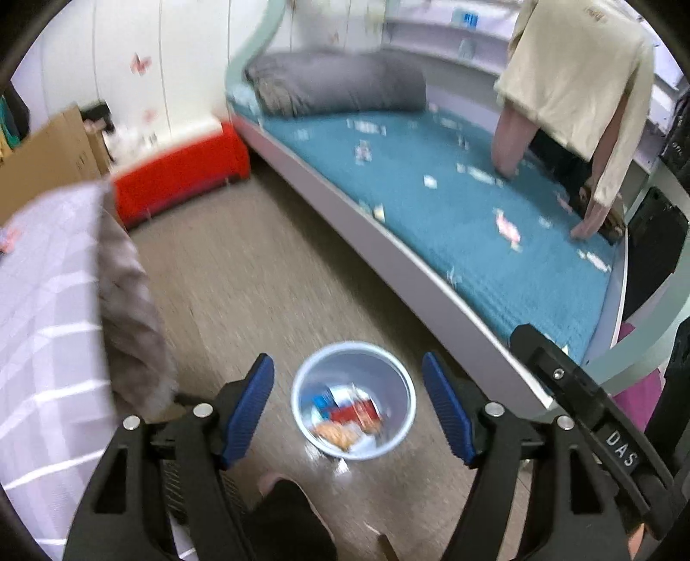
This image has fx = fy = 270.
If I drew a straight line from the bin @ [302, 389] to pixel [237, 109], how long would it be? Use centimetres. 143.3 cm
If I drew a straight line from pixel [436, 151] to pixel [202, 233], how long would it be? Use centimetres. 107.2 cm
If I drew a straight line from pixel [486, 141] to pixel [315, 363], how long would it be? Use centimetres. 131.6 cm
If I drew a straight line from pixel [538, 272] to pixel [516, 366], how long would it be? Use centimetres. 24.4 cm
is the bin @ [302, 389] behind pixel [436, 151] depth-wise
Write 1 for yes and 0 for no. 0
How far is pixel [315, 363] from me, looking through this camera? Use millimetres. 534 mm
